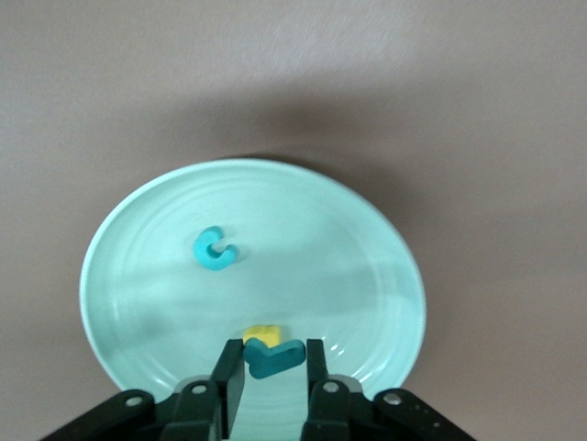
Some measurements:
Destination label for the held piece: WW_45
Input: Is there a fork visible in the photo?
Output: No
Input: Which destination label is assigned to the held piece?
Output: WW_45
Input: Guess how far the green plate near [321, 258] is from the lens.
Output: 8.1 in
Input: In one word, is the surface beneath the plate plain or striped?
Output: Plain
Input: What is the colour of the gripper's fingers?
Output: Black
